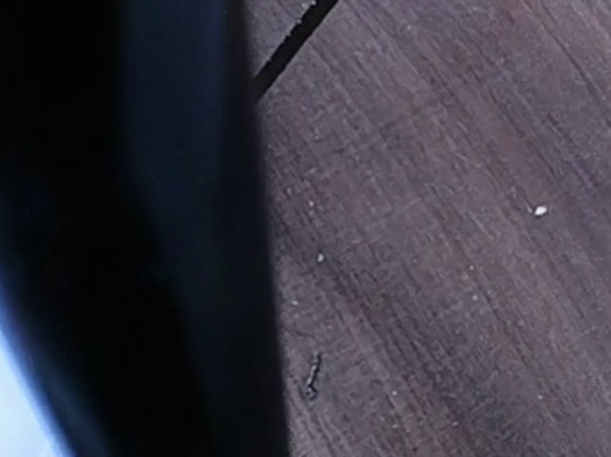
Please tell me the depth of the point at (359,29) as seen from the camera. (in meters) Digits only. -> 0.235
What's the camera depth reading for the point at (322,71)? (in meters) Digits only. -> 0.226
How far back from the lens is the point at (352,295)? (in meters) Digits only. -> 0.198
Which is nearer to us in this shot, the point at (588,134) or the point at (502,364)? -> point at (502,364)
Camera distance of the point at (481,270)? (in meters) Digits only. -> 0.205
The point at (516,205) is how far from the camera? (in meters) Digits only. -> 0.215
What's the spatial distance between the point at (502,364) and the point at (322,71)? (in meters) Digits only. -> 0.126
